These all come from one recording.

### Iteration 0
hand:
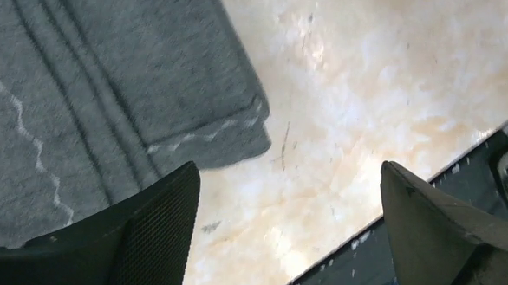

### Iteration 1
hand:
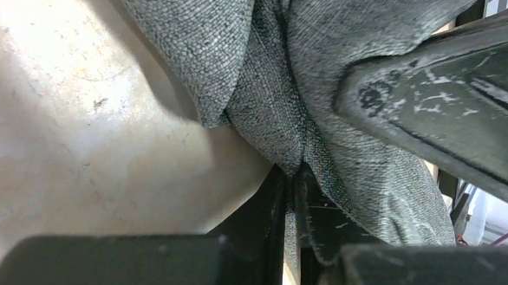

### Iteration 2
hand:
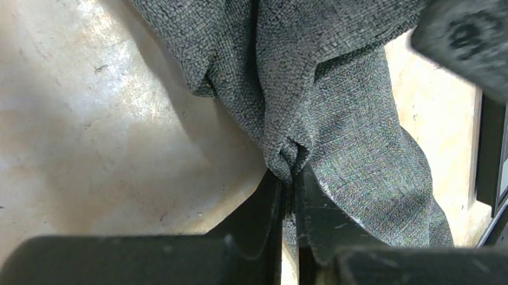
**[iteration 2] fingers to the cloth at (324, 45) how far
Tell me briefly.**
Around 74 mm to the cloth at (324, 45).

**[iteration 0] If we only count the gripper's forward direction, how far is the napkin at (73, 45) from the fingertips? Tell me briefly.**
58 mm or so.

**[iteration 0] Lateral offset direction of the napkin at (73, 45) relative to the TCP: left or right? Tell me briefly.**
That's left.

